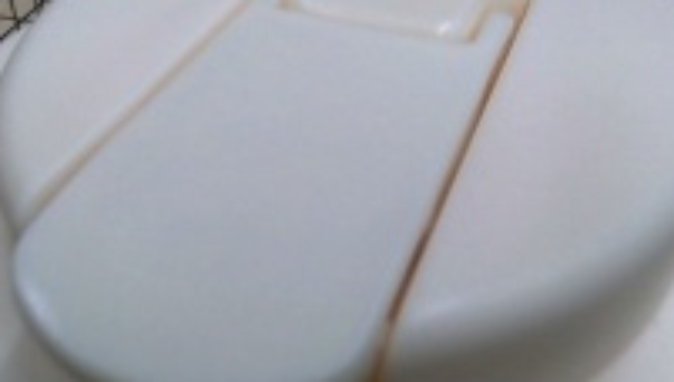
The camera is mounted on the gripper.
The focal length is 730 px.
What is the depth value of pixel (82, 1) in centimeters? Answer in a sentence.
Pixel (82, 1) lies at roughly 6.4 cm from the camera.
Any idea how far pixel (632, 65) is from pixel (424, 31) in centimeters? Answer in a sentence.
The estimated distance from pixel (424, 31) to pixel (632, 65) is 1.7 cm.
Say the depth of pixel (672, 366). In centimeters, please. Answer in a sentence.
Relative to the camera, pixel (672, 366) sits at a depth of 4.9 cm.
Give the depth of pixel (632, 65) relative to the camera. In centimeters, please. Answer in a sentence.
Pixel (632, 65) is at a depth of 6.0 cm.
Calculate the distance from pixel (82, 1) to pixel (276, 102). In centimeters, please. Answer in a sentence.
The Euclidean distance from pixel (82, 1) to pixel (276, 102) measures 2.2 cm.
